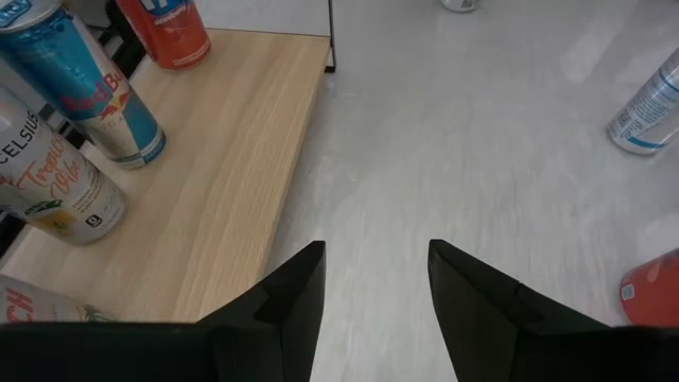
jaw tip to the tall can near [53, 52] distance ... 23.6 centimetres
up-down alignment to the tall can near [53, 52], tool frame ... up by 6.6 centimetres
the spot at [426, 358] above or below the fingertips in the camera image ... below
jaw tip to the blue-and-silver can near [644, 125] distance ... 35.9 centimetres
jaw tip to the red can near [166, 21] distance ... 32.2 centimetres
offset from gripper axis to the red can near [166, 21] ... left by 17.4 centimetres and up by 9.8 centimetres
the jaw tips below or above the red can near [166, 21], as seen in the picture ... below
